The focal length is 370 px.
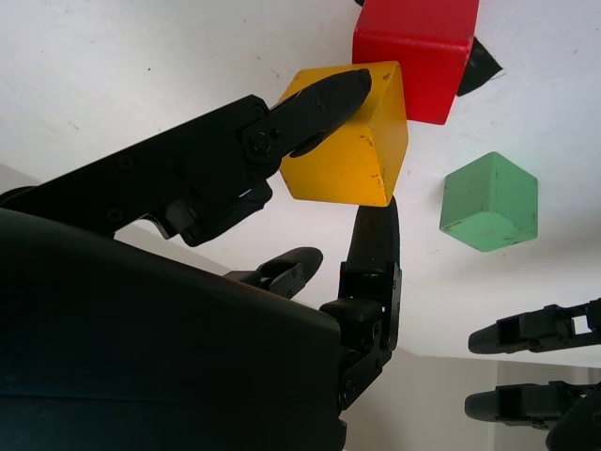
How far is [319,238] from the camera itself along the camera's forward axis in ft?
1.538

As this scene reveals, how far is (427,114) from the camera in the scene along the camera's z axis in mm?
180

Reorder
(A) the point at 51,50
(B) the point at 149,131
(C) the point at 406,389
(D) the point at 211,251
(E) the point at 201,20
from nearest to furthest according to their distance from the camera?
(E) the point at 201,20 < (A) the point at 51,50 < (B) the point at 149,131 < (D) the point at 211,251 < (C) the point at 406,389

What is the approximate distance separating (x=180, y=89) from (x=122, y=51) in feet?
0.153

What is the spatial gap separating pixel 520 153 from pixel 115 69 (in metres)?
0.309

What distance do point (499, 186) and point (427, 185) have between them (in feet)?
0.237

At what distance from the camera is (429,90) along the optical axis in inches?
6.59

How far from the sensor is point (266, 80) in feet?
0.839

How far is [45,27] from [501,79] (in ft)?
1.032

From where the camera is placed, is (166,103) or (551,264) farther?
(551,264)

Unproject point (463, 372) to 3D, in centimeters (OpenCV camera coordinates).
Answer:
(54.3, 51.2, 128.3)

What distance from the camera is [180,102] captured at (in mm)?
304

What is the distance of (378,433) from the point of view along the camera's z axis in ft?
3.600

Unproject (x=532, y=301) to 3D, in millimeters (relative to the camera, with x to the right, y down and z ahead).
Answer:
(284, 94, 462)

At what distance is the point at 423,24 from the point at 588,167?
17.2 cm

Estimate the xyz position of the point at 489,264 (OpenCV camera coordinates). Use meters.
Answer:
(0.200, 0.042, 0.405)

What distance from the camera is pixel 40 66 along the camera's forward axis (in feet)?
1.022

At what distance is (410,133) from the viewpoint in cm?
26.1

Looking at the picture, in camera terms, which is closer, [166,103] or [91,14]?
[91,14]

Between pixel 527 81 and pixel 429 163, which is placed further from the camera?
pixel 429 163

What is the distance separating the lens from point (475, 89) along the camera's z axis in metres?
0.215

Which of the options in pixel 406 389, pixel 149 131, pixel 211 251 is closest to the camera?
pixel 149 131

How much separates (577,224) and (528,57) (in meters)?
0.174
